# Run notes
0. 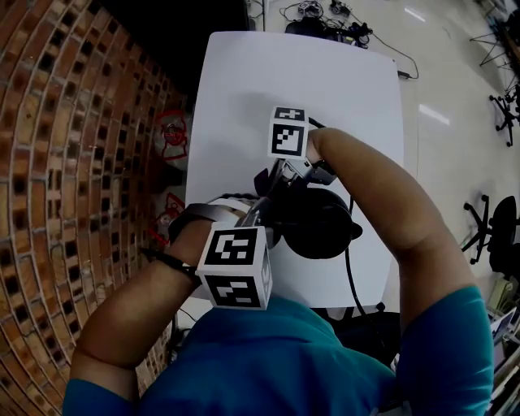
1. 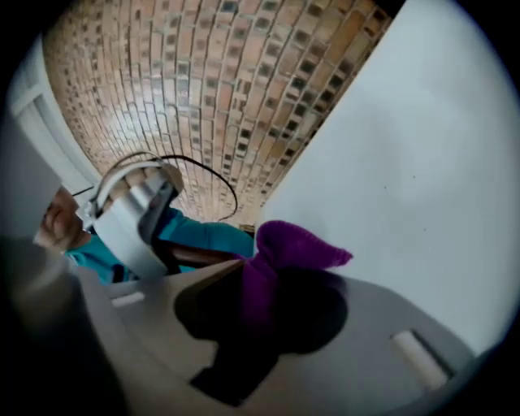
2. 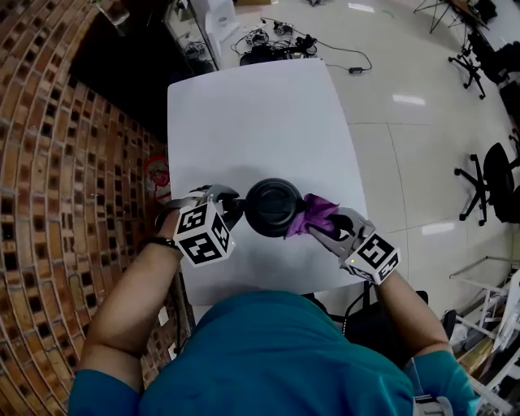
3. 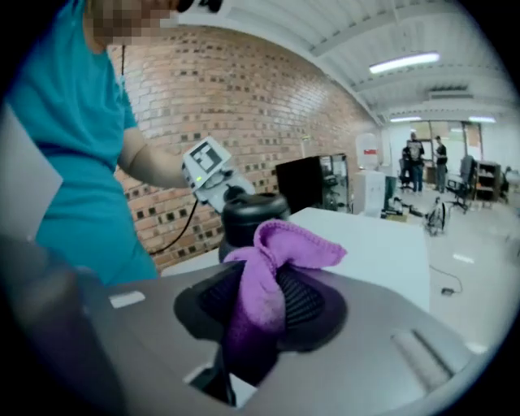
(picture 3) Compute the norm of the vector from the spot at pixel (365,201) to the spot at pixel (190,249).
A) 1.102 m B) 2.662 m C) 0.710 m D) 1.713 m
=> D) 1.713 m
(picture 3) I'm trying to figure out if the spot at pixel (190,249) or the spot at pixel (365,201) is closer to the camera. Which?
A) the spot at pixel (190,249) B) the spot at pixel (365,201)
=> A) the spot at pixel (190,249)
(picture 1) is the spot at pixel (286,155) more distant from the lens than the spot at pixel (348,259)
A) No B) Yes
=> B) Yes
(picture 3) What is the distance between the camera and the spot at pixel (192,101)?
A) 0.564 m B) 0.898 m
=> A) 0.564 m
